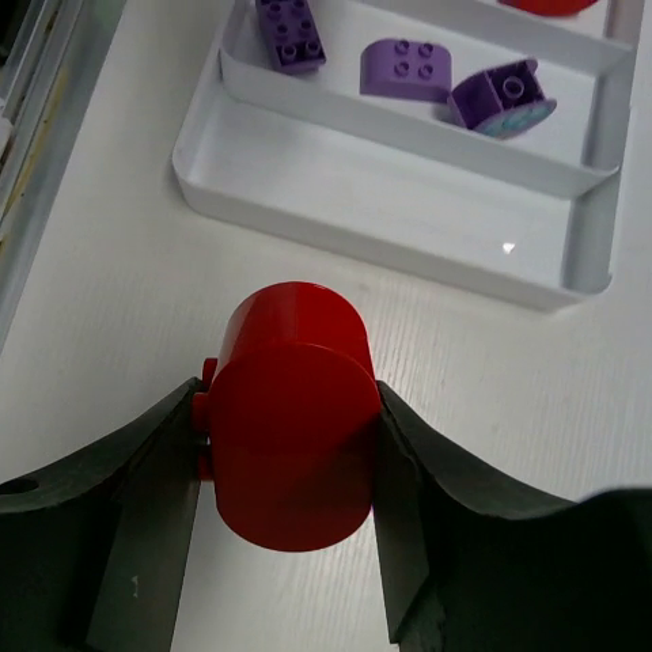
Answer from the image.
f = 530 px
How long do you think the purple lego near (401, 68) is (inches)? Digits only. 2.3
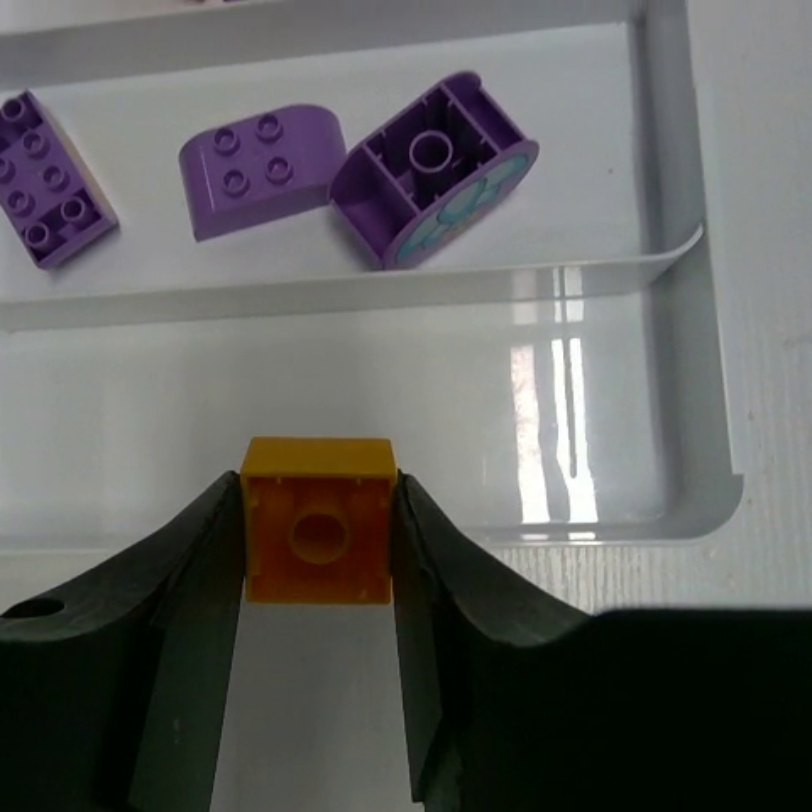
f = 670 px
How long do you think the purple brick near (264, 168) is (inches)? Digits only. 2.4
